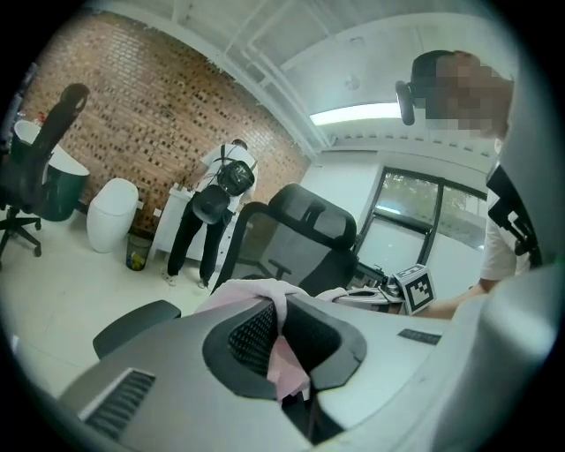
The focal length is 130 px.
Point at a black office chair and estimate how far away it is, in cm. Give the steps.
Pixel: (309, 234)
Endpoints: (232, 234), (354, 243)
Span in pixels = sqrt((354 - 232)**2 + (243 - 234)**2) = 122 px
Actual span ~ 46.6 cm
Distance from the camera = focal length * actual span / span in pixels = 130 * 46.6 / 122 = 49.7 cm
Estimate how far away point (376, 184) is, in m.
1.75
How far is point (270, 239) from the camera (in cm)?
48.6
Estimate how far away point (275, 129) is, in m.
1.85
